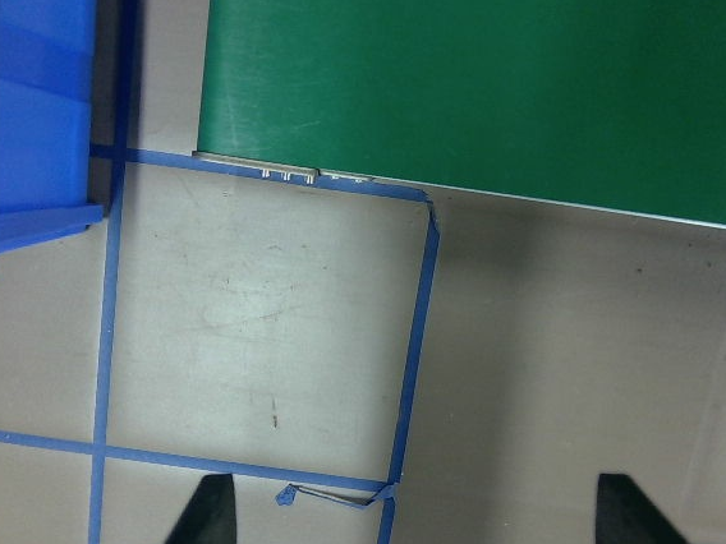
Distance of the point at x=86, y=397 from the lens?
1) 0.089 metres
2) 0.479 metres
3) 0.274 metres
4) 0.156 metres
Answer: 2
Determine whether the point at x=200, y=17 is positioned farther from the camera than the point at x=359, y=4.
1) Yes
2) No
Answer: 1
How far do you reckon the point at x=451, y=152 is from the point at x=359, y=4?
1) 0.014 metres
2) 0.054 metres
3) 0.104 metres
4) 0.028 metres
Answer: 3
